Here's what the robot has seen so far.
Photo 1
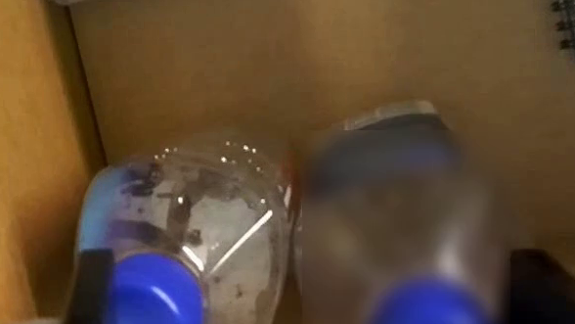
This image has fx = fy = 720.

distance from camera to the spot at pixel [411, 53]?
Close to 32.2 cm.

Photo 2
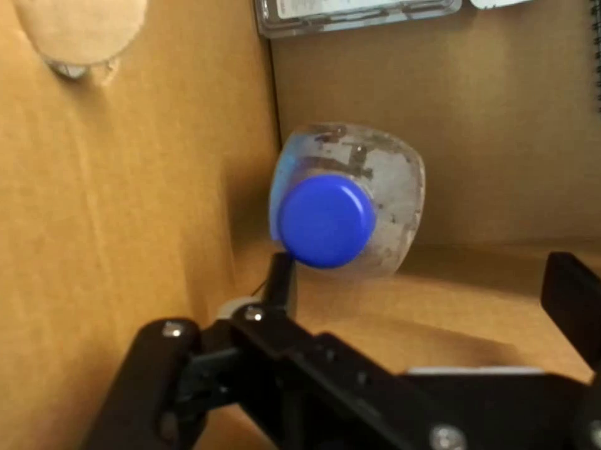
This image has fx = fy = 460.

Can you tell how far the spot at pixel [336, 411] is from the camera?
Maybe 8.2 cm.

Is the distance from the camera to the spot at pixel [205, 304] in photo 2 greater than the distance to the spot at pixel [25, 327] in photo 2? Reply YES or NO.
YES

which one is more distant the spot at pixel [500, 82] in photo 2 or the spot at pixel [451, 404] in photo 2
The spot at pixel [500, 82] in photo 2 is further away.

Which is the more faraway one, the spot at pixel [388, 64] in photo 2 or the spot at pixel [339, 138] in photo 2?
The spot at pixel [388, 64] in photo 2 is further.

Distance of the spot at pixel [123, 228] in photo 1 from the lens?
Close to 19.4 cm.

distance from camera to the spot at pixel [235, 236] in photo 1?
The camera is 20.0 cm from the spot at pixel [235, 236] in photo 1.

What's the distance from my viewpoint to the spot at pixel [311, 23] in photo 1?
Depth: 32.1 cm.

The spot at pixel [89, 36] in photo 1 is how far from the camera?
Roughly 32.5 cm from the viewpoint.

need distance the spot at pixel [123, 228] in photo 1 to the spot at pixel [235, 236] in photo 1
3.1 cm or so.

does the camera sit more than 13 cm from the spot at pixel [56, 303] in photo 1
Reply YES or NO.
YES

